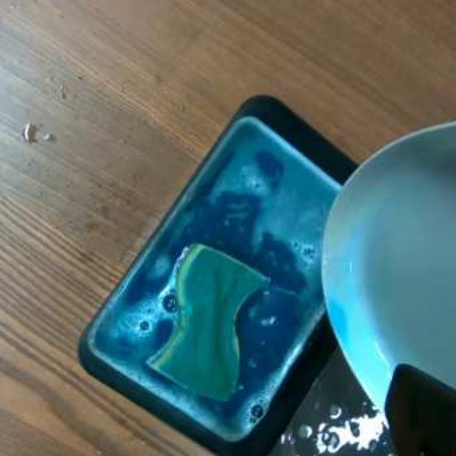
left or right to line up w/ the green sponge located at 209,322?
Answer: right
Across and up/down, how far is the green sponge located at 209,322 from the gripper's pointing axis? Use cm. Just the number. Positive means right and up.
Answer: 3.2, -15.9
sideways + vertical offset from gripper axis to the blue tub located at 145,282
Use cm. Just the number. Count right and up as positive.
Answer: -2.3, -12.8
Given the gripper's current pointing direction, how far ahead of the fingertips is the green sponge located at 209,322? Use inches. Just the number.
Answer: 9.1
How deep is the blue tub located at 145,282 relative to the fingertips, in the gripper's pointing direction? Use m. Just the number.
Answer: 0.247
